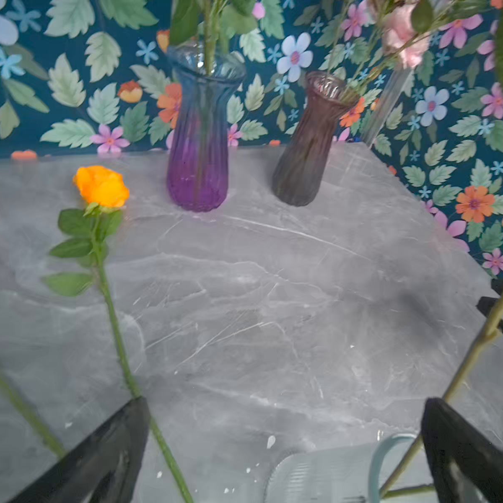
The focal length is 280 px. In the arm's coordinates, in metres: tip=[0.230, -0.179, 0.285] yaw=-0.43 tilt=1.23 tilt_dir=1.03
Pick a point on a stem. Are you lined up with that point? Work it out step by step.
Stem: at (53, 447)
Where the gripper would land, going straight down: (205, 495)
Gap right in the picture ≈ -0.150 m
Gap up in the picture ≈ 0.032 m
Picture right, in the arm's axes = (cos(yaw), sin(yaw)) = (cos(-0.43), sin(-0.43)) = (0.909, -0.417)
Picture up, in the arm's axes = (-sin(yaw), cos(yaw)) = (0.417, 0.909)
Move = gap right · picture right + gap up · picture up = -0.150 · (0.909, -0.417) + 0.032 · (0.417, 0.909) = (-0.123, 0.092) m
Goal = tip + move = (0.230, -0.179) + (-0.123, 0.092) = (0.107, -0.087) m
Length of the move = √((-0.123)² + 0.092²) = 0.154 m
Lined up (within 0.02 m)? 0.154 ≥ 0.02, so no
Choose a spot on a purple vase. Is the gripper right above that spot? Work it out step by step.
Purple vase: at (199, 152)
Where the gripper would land, going straight down: (205, 495)
Gap right in the picture ≈ -0.089 m
Gap up in the picture ≈ 0.371 m
Picture right, in the arm's axes = (cos(yaw), sin(yaw)) = (cos(-0.43), sin(-0.43)) = (0.909, -0.417)
Picture up, in the arm's axes = (-sin(yaw), cos(yaw)) = (0.417, 0.909)
Move = gap right · picture right + gap up · picture up = -0.089 · (0.909, -0.417) + 0.371 · (0.417, 0.909) = (0.074, 0.374) m
Goal = tip + move = (0.230, -0.179) + (0.074, 0.374) = (0.304, 0.195) m
Length of the move = √(0.074² + 0.374²) = 0.381 m
Lined up (within 0.02 m)? 0.381 ≥ 0.02, so no
